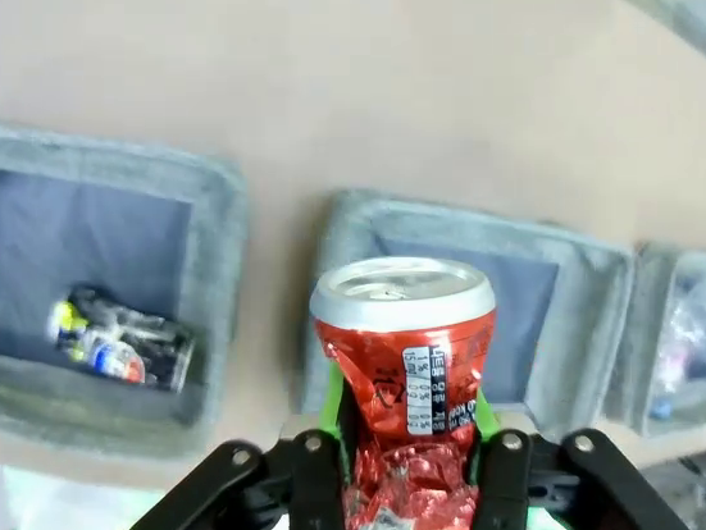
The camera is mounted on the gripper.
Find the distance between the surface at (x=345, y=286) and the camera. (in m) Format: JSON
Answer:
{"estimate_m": 0.120}
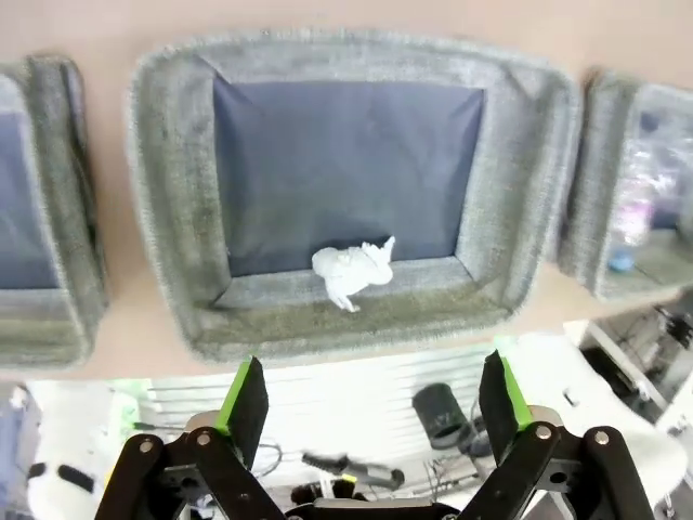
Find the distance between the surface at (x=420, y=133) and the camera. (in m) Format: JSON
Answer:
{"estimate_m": 0.291}
